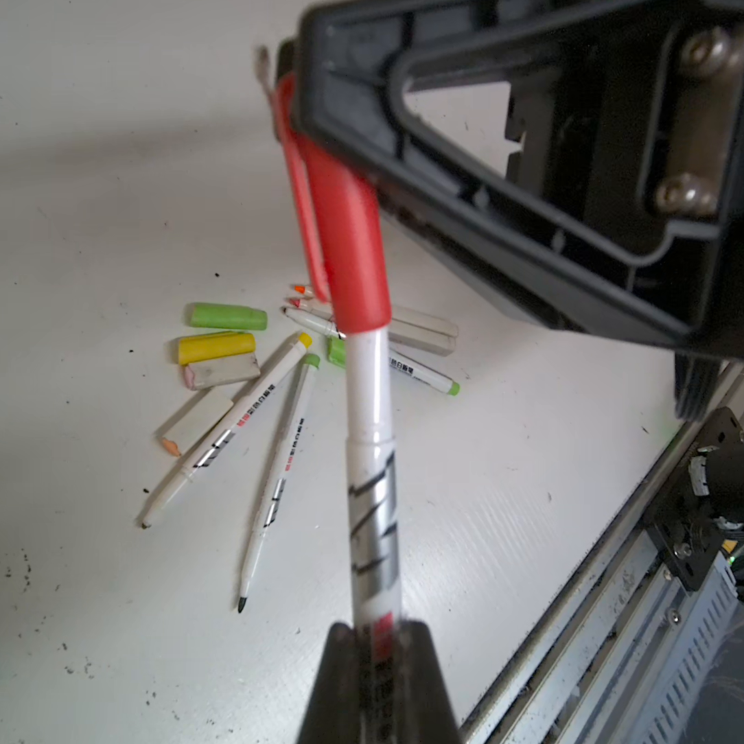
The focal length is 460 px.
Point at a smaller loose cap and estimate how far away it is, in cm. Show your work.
Pixel: (227, 316)
Edge pixels: (186, 314), (268, 320)
Size in pixels = √((268 − 186)² + (320 − 314)²) = 82 px
Real size ≈ 4.4 cm
Distance = focal length × real size ÷ size in pixels = 460 × 4.4 ÷ 82 = 24.7 cm
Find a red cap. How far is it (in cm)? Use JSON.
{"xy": [349, 249], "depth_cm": 7.6}
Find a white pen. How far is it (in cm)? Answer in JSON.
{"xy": [368, 419], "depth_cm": 8.5}
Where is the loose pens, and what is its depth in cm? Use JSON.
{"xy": [222, 434], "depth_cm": 24.4}
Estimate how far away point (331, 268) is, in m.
0.078
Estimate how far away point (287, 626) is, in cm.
23.8
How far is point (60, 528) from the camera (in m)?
0.206
